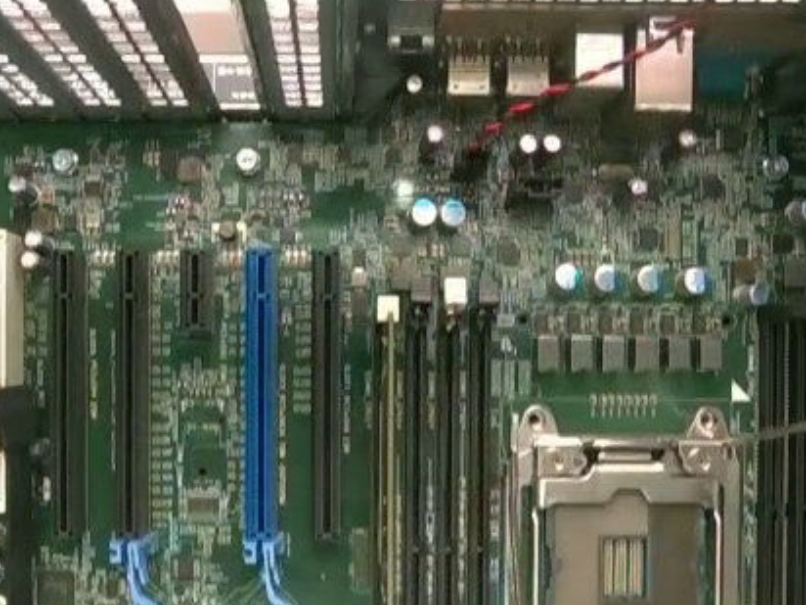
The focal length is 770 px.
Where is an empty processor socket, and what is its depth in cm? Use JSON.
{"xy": [621, 564], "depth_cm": 24.6}
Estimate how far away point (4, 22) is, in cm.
17.9
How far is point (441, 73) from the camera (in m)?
0.24
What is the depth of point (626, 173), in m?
0.24
